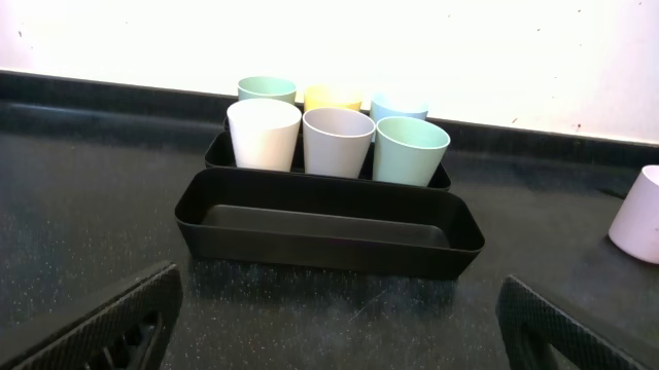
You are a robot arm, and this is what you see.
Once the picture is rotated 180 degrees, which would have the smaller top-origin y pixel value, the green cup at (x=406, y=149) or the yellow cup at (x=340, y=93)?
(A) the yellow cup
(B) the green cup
(B) the green cup

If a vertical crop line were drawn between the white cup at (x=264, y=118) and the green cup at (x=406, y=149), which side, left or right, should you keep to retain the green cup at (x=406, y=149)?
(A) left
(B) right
(B) right

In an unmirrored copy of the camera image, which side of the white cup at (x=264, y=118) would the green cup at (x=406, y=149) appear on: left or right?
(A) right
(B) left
(A) right

